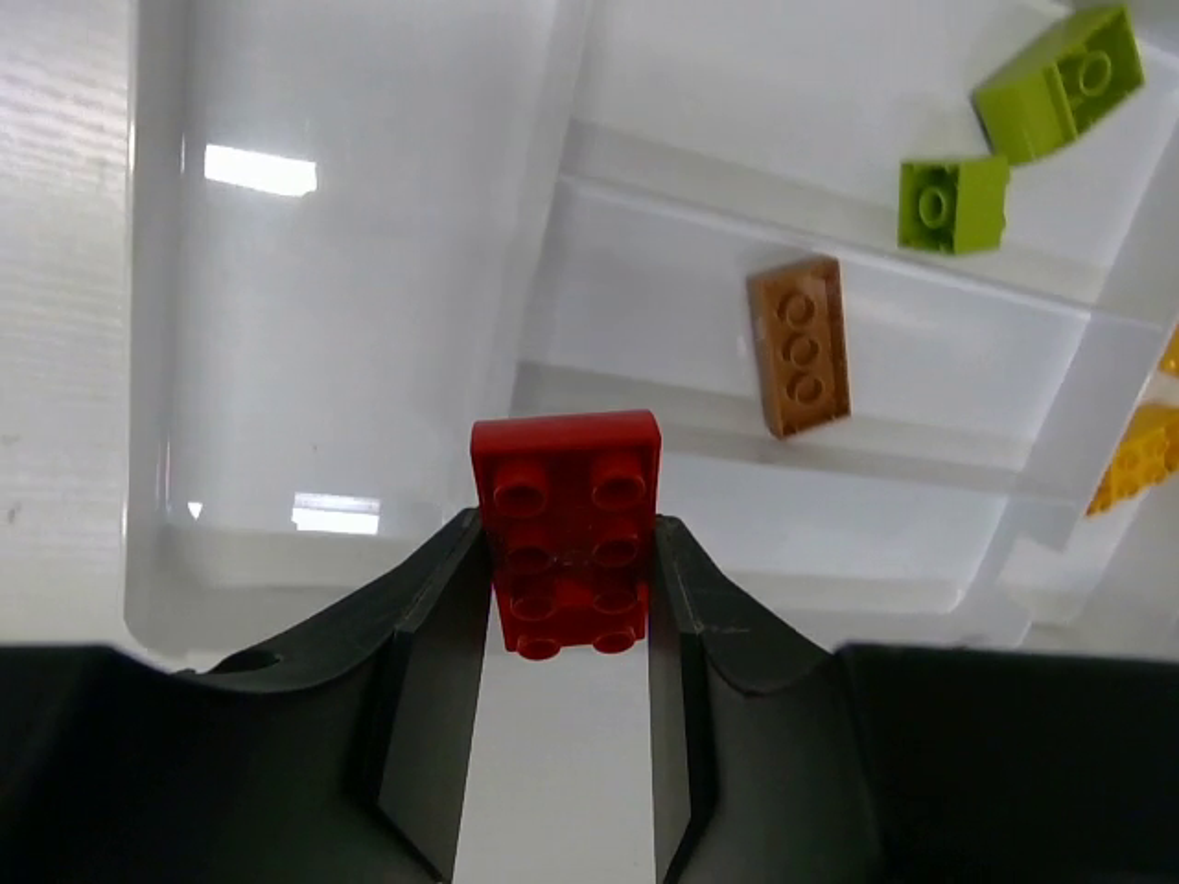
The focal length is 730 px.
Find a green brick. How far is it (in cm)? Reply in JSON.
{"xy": [1078, 72], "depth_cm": 24.9}
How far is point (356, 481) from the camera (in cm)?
25.7
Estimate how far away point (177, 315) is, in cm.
22.0
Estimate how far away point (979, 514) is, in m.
0.35
